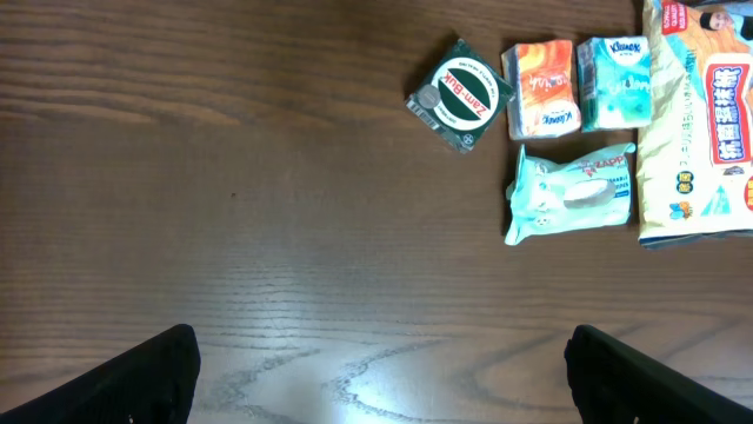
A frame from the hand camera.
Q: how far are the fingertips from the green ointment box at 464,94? The green ointment box at 464,94 is 9.6 in away.
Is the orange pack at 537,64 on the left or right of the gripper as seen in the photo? Right, that's it.
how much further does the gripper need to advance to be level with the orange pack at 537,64 Approximately 9.8 in.
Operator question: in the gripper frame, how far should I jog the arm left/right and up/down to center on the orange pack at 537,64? Move the gripper 4.9 in right and 1.8 in up.
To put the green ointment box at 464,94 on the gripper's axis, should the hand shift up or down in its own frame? Move the gripper up.
